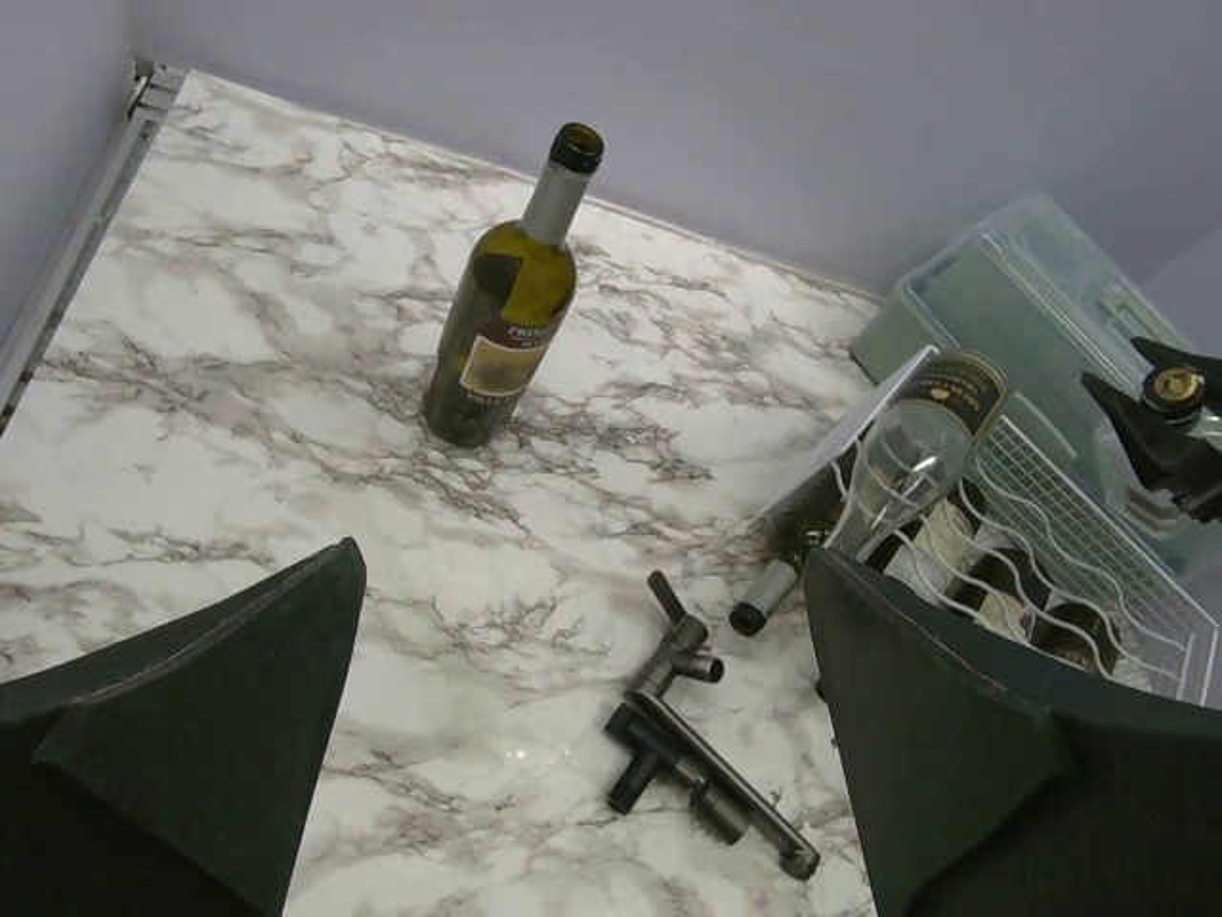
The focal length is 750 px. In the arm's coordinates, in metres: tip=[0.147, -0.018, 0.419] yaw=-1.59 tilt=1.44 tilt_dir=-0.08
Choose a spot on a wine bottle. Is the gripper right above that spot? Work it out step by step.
Wine bottle: pixel (520, 277)
Going straight down, the gripper lands at: (350, 810)
Gap right in the picture: about 0.032 m
Gap up in the picture: about 0.293 m
Picture right, in the arm's axes = (cos(yaw), sin(yaw)) = (cos(-1.59), sin(-1.59)) = (-0.019, -1.000)
Picture up, in the arm's axes = (-sin(yaw), cos(yaw)) = (1.000, -0.019)
Move = gap right * picture right + gap up * picture up = 0.032 * (-0.019, -1.000) + 0.293 * (1.000, -0.019) = (0.292, -0.038) m
Goal = tip + move = (0.147, -0.018) + (0.292, -0.038) = (0.439, -0.056) m
Distance to move = sqrt(0.292^2 + (-0.038)^2) = 0.294 m
Lined up (within 0.02 m)? 0.294 >= 0.02, so no
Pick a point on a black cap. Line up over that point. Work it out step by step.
Black cap: pixel (579, 144)
Going straight down, the gripper lands at: (350, 810)
Gap right in the picture: about 0.035 m
Gap up in the picture: about 0.305 m
Picture right, in the arm's axes = (cos(yaw), sin(yaw)) = (cos(-1.59), sin(-1.59)) = (-0.019, -1.000)
Picture up, in the arm's axes = (-sin(yaw), cos(yaw)) = (1.000, -0.019)
Move = gap right * picture right + gap up * picture up = 0.035 * (-0.019, -1.000) + 0.305 * (1.000, -0.019) = (0.304, -0.041) m
Goal = tip + move = (0.147, -0.018) + (0.304, -0.041) = (0.451, -0.059) m
Distance to move = sqrt(0.304^2 + (-0.041)^2) = 0.307 m
Lined up to begin with (within 0.02 m)? 0.307 >= 0.02, so no
